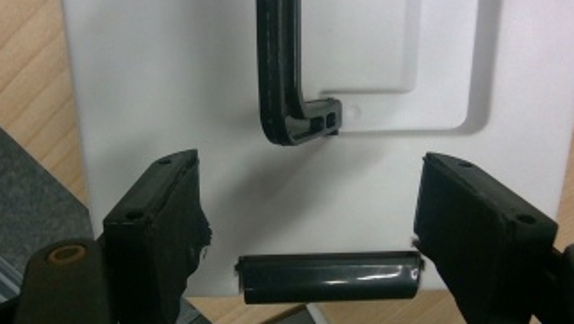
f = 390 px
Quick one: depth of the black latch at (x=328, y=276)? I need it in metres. Roughly 0.148 m.
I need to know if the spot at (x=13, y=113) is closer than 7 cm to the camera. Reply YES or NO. NO.
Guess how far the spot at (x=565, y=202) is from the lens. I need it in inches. Roughly 7.1 in.
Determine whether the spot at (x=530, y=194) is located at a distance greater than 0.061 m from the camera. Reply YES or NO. YES.
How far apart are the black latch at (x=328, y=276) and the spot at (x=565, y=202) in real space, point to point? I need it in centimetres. Roughly 11.9 cm.
